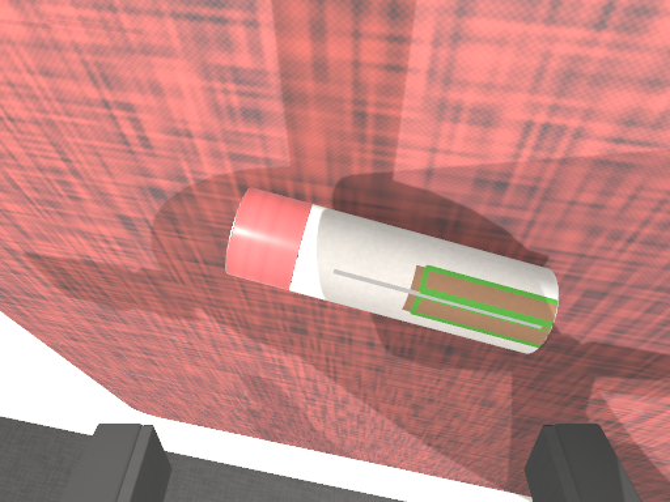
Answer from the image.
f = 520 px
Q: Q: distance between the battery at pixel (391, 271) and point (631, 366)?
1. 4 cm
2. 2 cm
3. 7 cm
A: 3
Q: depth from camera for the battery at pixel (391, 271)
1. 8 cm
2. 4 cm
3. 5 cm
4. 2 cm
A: 1
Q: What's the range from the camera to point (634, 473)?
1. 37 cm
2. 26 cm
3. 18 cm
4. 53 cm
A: 3
